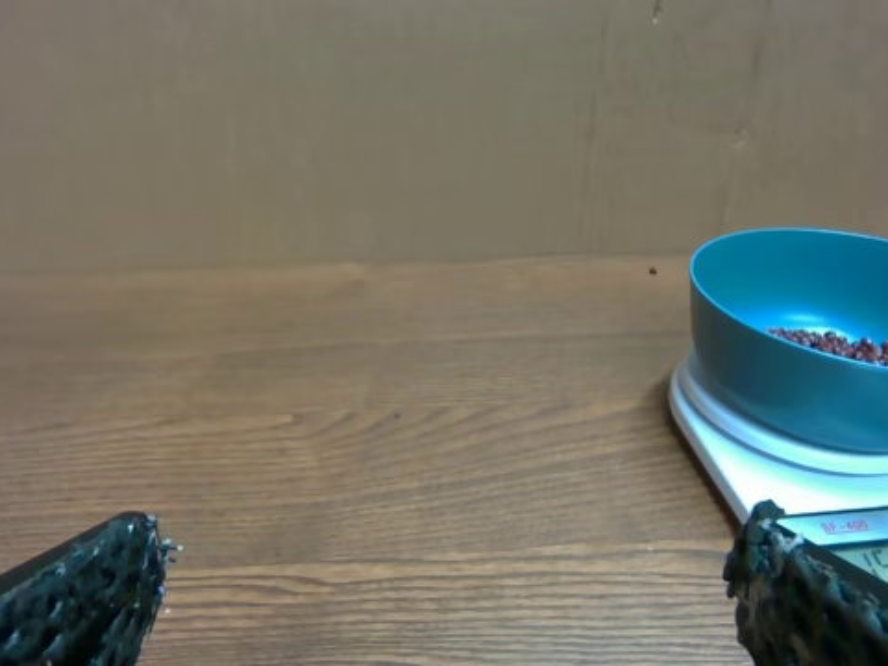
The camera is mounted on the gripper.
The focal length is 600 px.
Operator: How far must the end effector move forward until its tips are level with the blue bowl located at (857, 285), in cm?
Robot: about 29.3 cm
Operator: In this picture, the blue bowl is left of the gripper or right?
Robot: right
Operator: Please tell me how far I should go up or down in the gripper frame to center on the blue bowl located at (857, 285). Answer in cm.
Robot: down by 7.0 cm
